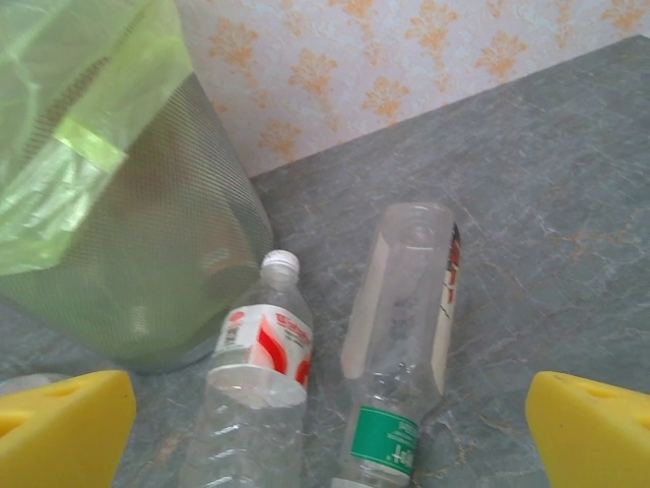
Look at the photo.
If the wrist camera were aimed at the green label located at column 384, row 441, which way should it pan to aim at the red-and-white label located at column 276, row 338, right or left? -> left
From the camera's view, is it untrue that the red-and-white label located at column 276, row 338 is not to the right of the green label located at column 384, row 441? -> no
